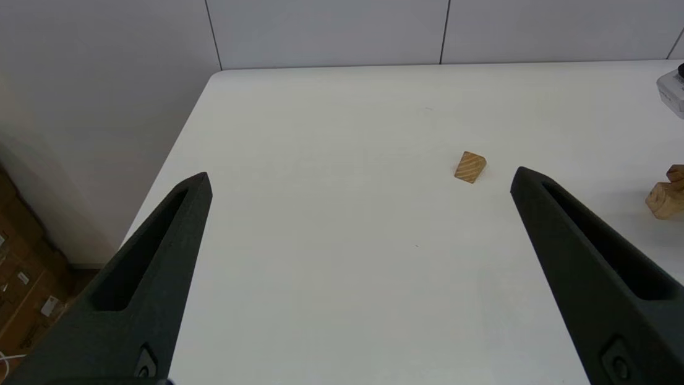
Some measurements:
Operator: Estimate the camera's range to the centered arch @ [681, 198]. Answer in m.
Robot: 0.410 m
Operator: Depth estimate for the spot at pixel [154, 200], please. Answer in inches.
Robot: 18.3 in
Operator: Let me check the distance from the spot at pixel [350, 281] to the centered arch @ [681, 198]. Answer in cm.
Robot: 35.0 cm
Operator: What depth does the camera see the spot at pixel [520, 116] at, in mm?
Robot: 590 mm
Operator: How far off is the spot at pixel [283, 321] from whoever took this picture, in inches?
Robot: 13.7 in
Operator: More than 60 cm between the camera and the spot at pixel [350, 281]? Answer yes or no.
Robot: no
